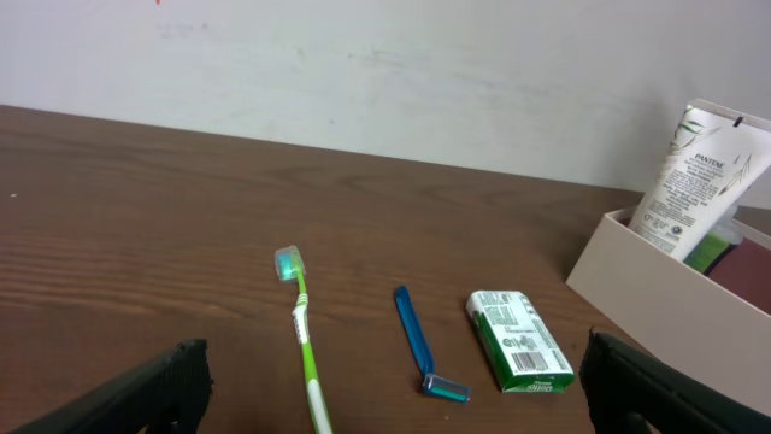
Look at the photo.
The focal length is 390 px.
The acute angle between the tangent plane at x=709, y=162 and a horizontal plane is 89°.
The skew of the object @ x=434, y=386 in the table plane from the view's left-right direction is 65°.
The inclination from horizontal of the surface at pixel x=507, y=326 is 1°.
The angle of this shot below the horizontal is 31°.
